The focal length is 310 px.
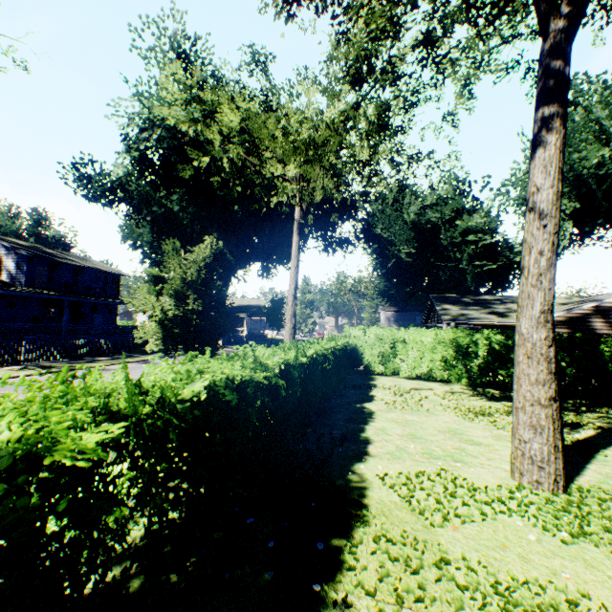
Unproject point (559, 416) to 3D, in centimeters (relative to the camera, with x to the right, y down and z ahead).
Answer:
(467, 203, 563)

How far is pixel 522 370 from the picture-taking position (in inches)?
231

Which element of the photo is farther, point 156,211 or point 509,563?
point 156,211

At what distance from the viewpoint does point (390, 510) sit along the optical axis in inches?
186

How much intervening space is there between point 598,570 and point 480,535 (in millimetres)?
1225

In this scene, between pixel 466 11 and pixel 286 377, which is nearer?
pixel 286 377

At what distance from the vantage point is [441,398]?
12.9 metres

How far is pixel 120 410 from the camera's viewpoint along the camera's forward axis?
2500 mm

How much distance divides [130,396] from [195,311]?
22.4 feet

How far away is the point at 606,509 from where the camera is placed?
4.82 m

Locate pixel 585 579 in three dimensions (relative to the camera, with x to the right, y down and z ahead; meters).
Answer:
(3.21, 3.14, 3.51)

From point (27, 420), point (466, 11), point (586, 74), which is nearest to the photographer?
point (27, 420)

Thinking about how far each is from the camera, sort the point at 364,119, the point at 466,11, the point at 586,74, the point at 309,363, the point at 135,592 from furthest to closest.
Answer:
the point at 586,74, the point at 364,119, the point at 466,11, the point at 309,363, the point at 135,592

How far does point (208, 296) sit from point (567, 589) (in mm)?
8877

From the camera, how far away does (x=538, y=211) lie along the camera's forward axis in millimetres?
5891

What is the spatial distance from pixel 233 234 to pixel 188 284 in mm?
25817

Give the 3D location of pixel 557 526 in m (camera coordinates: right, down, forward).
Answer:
(3.65, 3.19, 4.43)

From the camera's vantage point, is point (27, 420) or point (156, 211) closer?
point (27, 420)

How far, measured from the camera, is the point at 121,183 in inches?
1248

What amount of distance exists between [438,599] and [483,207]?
166ft

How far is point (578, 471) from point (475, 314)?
1541 centimetres

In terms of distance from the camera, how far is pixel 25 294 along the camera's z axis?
2278 centimetres

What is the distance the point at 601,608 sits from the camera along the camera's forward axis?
3.14 meters
